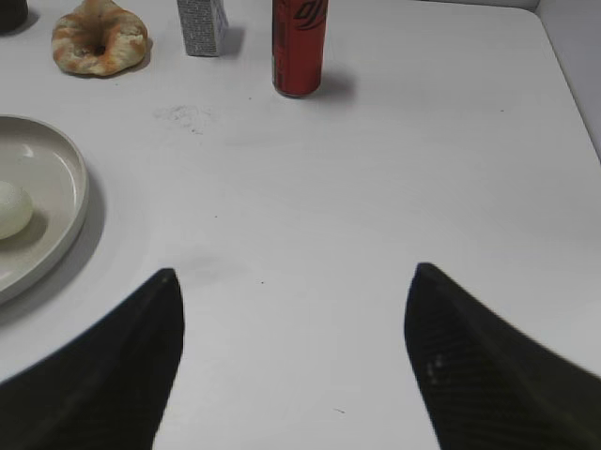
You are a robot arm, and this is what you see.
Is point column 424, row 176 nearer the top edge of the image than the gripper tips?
Yes.
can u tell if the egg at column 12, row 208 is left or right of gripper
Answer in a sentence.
In the photo, the egg at column 12, row 208 is found to the left of the gripper.
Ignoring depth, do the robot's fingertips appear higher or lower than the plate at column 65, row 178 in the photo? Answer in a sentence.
In the photo, the robot's fingertips appear lower than the plate at column 65, row 178.
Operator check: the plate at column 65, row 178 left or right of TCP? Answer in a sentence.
Horizontally, the plate at column 65, row 178 is offset from the gripper to the left.
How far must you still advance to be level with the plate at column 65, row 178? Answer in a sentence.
Measured along the approach axis, the fingertips are short of the plate at column 65, row 178 by 31cm.
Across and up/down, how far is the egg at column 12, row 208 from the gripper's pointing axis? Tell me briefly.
Move the gripper 23cm to the left and 8cm down.
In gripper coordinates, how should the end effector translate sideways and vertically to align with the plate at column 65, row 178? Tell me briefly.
Go 21cm to the left and 8cm down.
